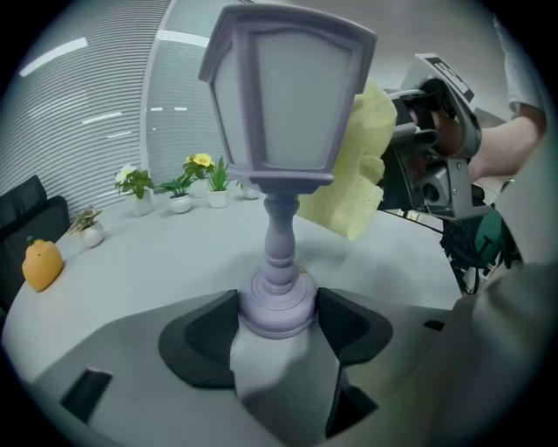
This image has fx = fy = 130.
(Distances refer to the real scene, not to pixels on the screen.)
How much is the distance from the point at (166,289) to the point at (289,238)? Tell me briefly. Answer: Best guess: 14.8 cm.
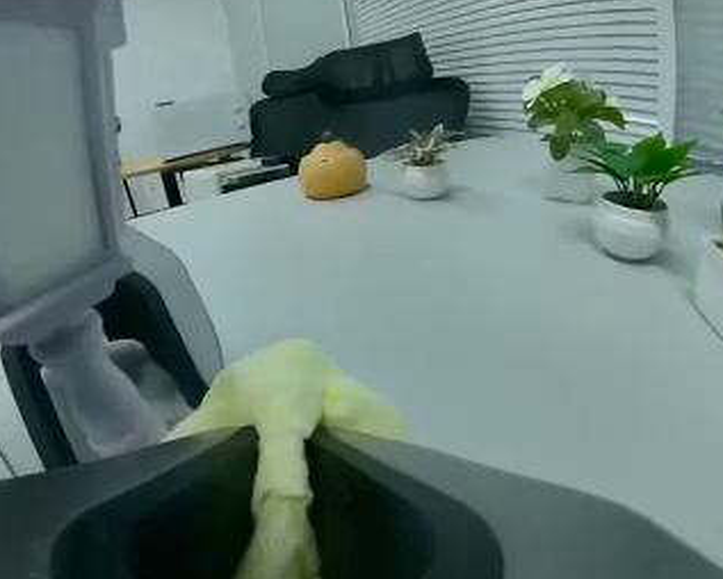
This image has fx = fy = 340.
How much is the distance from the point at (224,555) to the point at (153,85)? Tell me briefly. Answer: Best guess: 368.3 cm.
